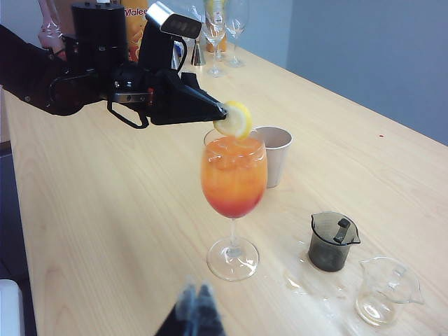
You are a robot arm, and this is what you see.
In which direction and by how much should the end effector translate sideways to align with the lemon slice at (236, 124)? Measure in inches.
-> Right by 0.5 inches
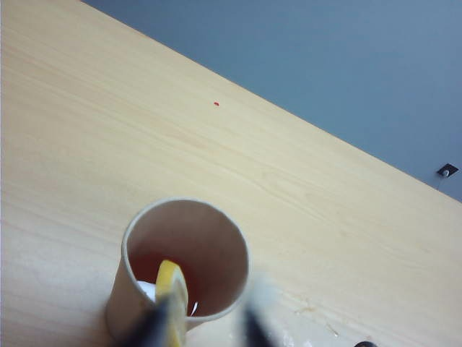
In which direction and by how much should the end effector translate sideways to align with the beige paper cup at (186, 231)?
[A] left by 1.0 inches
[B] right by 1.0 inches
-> [A] left by 1.0 inches
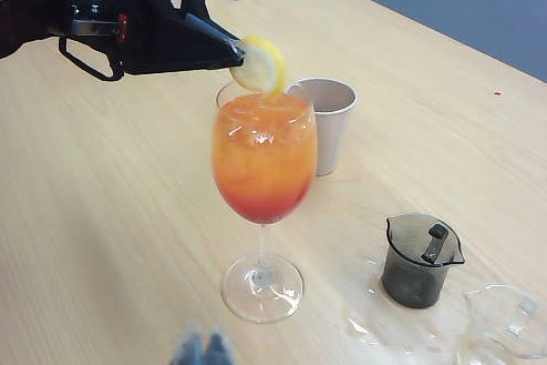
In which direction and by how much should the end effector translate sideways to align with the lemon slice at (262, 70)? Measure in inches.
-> Right by 0.4 inches
